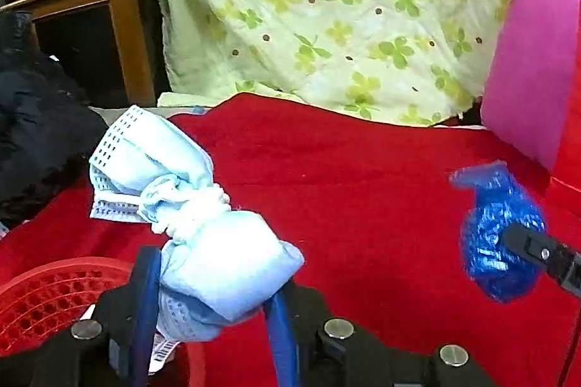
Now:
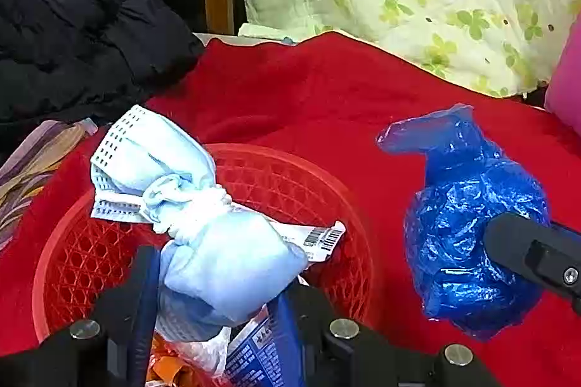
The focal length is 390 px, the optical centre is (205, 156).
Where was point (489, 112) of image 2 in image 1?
[422, 143]
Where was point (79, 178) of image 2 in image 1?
out of view
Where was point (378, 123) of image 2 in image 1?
[288, 184]
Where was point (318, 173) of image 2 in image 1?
hidden
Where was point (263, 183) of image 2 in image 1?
hidden
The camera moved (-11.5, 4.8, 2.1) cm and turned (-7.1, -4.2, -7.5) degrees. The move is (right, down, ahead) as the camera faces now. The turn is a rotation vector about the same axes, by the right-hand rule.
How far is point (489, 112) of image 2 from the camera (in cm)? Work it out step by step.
In image 1: (422, 143)
Lens distortion: too large to triangulate
Depth by eye ≈ 67.5 cm
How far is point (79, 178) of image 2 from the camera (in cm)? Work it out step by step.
In image 1: out of view, so can't triangulate
Depth by eye ≈ 42.9 cm
